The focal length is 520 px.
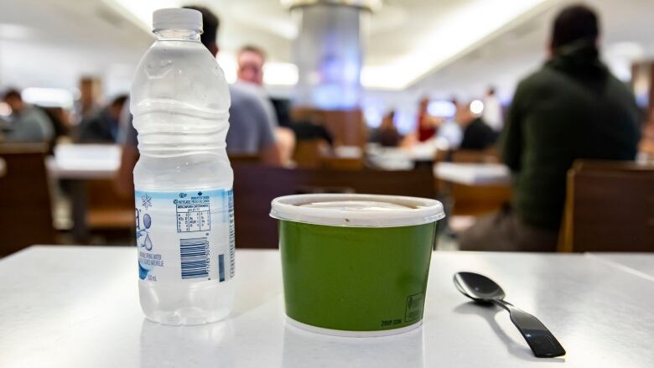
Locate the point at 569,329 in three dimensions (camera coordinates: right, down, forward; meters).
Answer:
(0.26, 0.16, 0.57)

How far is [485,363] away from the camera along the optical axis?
476mm

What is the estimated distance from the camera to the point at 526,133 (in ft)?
6.89

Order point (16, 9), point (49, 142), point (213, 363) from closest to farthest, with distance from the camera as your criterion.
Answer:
point (213, 363)
point (49, 142)
point (16, 9)

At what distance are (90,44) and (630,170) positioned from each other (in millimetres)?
10885

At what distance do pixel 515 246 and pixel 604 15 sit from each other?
6670mm

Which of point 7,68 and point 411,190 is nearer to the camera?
point 411,190

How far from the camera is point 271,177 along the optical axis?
1.27 m

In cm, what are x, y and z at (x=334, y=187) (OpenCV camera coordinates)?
(2, 1, 125)

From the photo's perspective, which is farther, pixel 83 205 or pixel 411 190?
pixel 83 205

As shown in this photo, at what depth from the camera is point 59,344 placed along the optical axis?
0.50 metres

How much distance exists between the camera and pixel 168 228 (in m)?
0.53

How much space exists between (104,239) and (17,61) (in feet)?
38.1

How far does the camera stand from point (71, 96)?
790 inches

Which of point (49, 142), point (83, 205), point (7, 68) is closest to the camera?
point (83, 205)

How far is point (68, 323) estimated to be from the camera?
1.82ft

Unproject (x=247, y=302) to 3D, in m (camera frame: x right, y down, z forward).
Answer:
(-0.10, 0.14, 0.64)

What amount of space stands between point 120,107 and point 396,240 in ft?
15.7

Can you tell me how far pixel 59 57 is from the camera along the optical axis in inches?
483

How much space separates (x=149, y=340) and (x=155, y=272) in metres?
0.07

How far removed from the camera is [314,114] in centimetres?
764

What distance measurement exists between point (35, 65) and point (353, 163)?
1290 cm

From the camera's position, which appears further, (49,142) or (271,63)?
(271,63)
